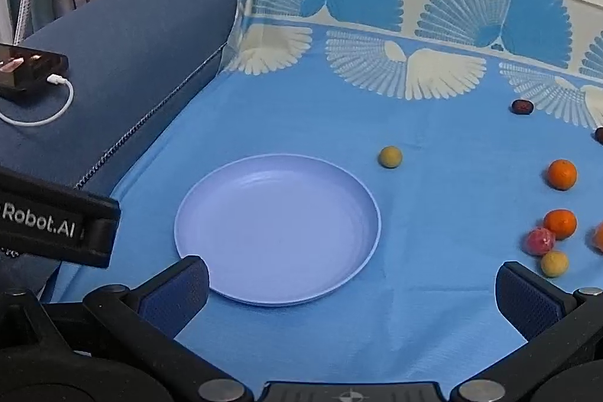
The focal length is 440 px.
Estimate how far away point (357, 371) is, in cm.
31.1
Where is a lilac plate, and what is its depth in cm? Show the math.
Pixel: (279, 227)
Edge pixels: (174, 230), (379, 230)
Span in pixels = 379 − 174 = 205 px
Actual span ≈ 19.7 cm
Depth = focal length × actual span ÷ span in pixels = 440 × 19.7 ÷ 205 = 42.3 cm
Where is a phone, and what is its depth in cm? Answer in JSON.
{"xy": [3, 70], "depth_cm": 34.3}
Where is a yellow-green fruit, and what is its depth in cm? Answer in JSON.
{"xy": [391, 155], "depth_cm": 52.2}
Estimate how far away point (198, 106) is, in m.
0.586
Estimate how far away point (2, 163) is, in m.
0.303
